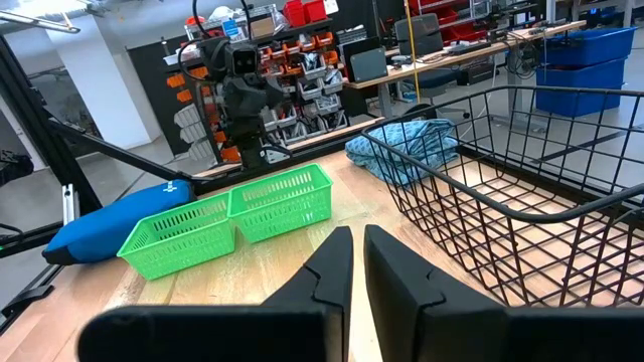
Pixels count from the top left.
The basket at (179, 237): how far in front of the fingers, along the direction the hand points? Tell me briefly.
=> It's 275 millimeters.
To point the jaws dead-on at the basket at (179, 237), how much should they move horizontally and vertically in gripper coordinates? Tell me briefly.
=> It's 201 millimeters to the left and 161 millimeters down.
